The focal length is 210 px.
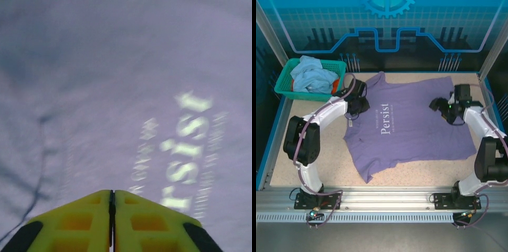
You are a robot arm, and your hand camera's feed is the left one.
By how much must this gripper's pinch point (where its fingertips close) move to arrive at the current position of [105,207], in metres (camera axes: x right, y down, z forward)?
(-0.001, -0.005, -0.021)

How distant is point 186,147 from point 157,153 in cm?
3.5

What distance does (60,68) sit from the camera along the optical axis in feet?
0.567

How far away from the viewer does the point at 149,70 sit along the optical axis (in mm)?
206

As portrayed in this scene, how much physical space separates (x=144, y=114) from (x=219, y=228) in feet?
0.543

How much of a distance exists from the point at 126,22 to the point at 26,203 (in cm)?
18.7

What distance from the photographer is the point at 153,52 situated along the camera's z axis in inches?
8.12

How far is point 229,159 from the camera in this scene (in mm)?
249

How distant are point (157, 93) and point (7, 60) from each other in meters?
0.139

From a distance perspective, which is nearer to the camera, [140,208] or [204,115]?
[140,208]

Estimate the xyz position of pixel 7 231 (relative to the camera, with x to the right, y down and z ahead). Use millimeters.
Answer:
(-98, 88, 161)

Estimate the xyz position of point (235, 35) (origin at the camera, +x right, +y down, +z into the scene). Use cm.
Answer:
(12.7, -10.5, 24.6)

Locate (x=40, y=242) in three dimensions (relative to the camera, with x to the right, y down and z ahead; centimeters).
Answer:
(-2.2, 3.1, 5.1)

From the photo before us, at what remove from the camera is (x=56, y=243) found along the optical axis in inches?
2.20

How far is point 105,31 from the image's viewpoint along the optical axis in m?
0.187

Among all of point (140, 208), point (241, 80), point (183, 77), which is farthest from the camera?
point (241, 80)

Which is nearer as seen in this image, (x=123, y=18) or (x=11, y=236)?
(x=11, y=236)

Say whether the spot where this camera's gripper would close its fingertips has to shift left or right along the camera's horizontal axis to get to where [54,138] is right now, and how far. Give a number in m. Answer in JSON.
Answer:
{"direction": "left", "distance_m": 0.056}

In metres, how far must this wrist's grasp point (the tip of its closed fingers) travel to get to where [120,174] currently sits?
0.105

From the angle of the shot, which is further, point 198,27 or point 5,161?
point 198,27

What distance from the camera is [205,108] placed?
9.18 inches

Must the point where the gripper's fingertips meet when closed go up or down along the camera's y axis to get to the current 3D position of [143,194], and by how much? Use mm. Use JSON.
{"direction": "down", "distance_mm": 35}

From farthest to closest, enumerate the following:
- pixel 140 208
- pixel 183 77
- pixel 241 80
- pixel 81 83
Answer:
pixel 241 80 → pixel 183 77 → pixel 81 83 → pixel 140 208

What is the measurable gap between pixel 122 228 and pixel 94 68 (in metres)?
0.152

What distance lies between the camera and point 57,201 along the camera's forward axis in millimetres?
176

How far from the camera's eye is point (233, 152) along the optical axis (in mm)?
251

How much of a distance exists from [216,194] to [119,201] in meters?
0.205
